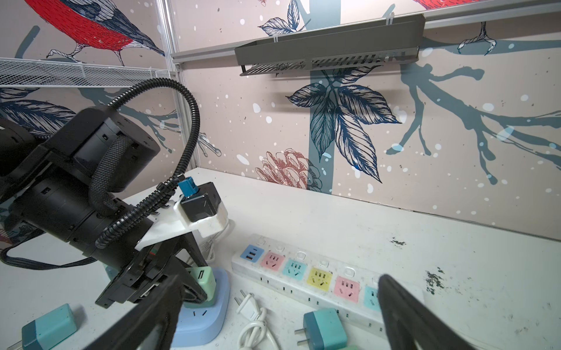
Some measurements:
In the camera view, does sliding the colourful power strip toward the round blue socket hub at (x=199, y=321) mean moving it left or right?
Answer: Left
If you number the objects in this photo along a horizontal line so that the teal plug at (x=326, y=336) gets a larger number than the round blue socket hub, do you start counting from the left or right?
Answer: Left
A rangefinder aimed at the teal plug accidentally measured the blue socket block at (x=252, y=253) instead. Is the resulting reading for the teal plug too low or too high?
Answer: Too high
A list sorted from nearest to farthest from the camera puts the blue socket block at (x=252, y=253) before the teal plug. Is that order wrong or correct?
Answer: Wrong
